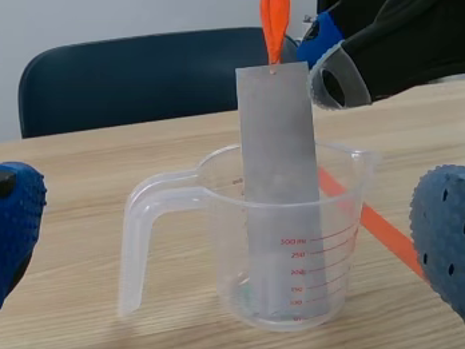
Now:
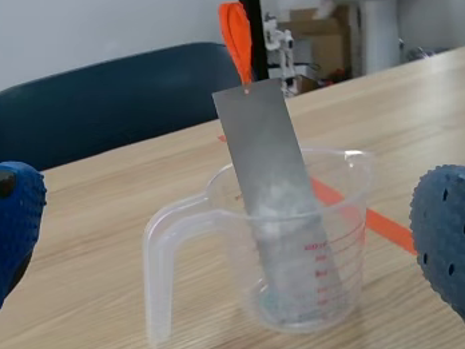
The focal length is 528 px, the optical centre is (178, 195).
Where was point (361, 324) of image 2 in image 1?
[338, 333]
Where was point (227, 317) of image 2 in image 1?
[205, 301]
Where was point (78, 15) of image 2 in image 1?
out of view
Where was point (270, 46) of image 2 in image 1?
hidden
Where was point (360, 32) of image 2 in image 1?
hidden
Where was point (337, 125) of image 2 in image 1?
[379, 130]
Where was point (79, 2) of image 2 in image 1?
out of view
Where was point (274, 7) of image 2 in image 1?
hidden
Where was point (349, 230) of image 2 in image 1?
[334, 231]
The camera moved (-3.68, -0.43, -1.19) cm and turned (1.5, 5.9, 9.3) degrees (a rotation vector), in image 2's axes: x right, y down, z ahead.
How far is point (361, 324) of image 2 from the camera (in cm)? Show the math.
In image 1: (338, 333)
Lens distortion: small
With the camera's turn undone = (338, 333) rotated by (-1.5, -5.9, -9.3) degrees = (302, 321)
Parallax in x = 302 - 361 = -59 px
Pixels from centre = 302 - 178 = 124 px
Depth = (focal length × move right - pixels from centre × move ahead) / parallax = (528 × (-3.68) - 124 × (-1.19)) / (-59) = (-1943.04 - (-147.56)) / (-59) = -1795.48 / (-59) = 30.4 cm
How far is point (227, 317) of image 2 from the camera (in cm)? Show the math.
In image 1: (205, 301)
Lens distortion: small
With the camera's turn undone = (205, 301) rotated by (-1.5, -5.9, -9.3) degrees = (169, 314)
Parallax in x = 169 - 227 = -58 px
Pixels from centre = 169 - 178 = -9 px
Depth = (focal length × move right - pixels from centre × move ahead) / parallax = (528 × (-3.68) - (-9) × (-1.19)) / (-58) = (-1943.04 - 10.71) / (-58) = -1953.75 / (-58) = 33.7 cm
